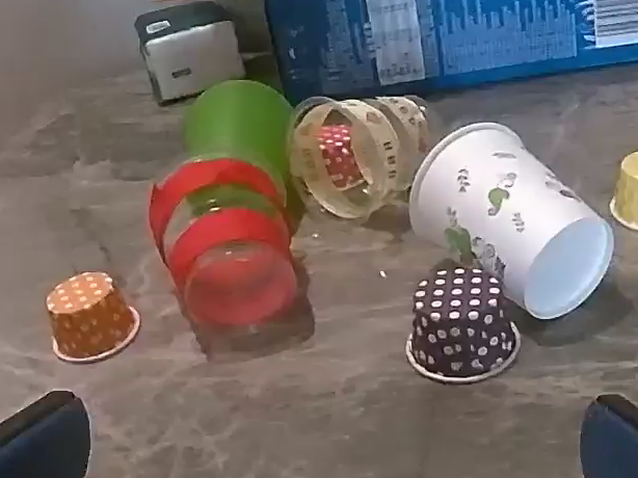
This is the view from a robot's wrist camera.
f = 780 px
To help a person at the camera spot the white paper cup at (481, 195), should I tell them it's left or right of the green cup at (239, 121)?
Right
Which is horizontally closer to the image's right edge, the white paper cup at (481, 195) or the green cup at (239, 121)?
The white paper cup
